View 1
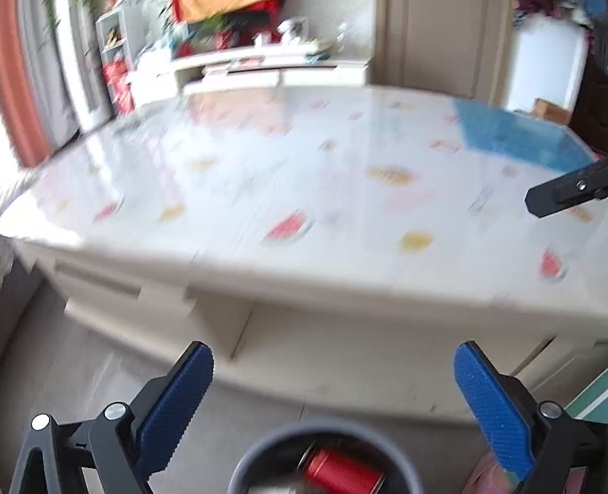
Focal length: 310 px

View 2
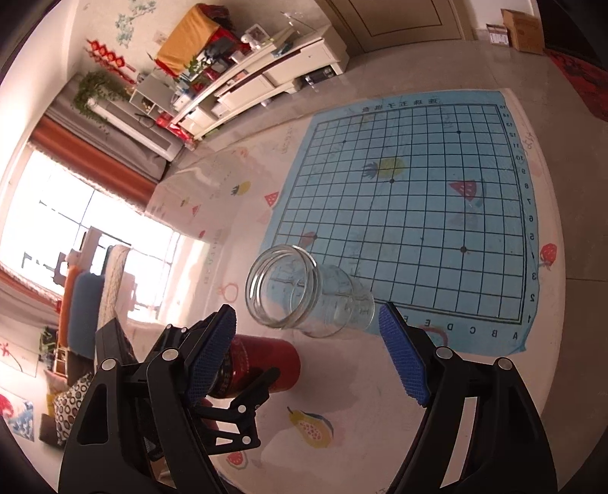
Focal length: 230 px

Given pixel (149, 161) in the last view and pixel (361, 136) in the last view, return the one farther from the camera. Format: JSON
{"result": "pixel (149, 161) in the last view"}
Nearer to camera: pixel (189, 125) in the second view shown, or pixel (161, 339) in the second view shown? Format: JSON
{"result": "pixel (161, 339) in the second view shown"}
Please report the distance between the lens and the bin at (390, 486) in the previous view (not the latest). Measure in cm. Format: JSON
{"result_cm": 30.5}
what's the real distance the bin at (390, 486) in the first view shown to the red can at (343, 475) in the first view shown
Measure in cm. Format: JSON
{"result_cm": 6.6}
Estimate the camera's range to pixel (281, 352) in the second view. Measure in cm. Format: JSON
{"result_cm": 22.1}
